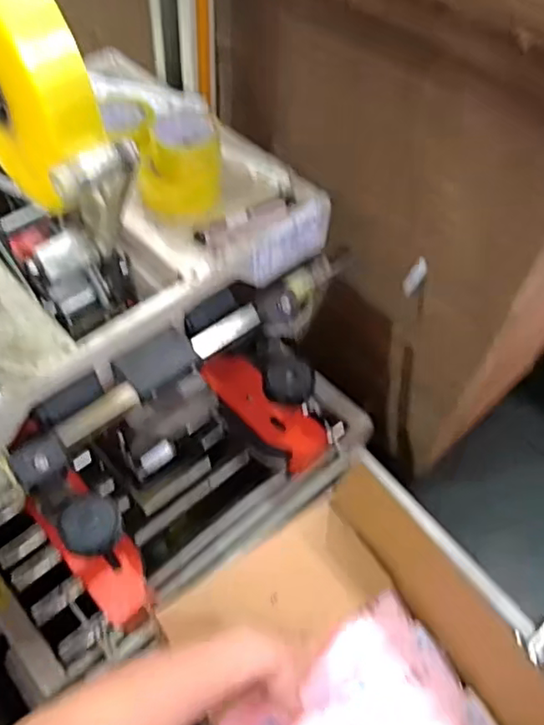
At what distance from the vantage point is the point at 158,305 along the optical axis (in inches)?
29.49

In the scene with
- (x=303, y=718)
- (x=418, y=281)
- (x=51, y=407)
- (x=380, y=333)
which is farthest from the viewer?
(x=380, y=333)

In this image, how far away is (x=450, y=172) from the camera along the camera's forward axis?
2.982 feet

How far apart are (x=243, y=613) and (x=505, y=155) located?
0.673 m

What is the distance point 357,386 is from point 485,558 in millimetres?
786

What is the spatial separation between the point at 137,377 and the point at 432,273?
0.553 meters

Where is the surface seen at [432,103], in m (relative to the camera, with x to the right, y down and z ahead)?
(0.223, -0.362, 0.874)

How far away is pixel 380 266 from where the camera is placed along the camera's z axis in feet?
3.656

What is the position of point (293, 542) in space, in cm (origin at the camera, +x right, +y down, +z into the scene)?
(2.5, 21.7, 71.9)

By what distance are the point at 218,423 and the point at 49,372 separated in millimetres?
453

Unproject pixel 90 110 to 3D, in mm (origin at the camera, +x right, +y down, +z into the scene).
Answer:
(-164, -225, 546)

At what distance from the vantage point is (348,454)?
1079mm

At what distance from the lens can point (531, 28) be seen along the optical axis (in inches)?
26.28

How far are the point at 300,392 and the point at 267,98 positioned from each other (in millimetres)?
557

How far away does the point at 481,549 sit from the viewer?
173.2cm

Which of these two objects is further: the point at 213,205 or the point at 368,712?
the point at 213,205

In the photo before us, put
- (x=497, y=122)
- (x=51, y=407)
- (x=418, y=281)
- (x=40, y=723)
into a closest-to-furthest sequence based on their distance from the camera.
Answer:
(x=40, y=723) → (x=51, y=407) → (x=497, y=122) → (x=418, y=281)

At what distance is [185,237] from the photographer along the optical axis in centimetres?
80.9

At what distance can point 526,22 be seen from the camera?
0.667m

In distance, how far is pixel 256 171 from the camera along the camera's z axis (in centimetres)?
89.3

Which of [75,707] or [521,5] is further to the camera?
[521,5]

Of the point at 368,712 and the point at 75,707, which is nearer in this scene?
the point at 75,707

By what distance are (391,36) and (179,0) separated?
0.319 meters
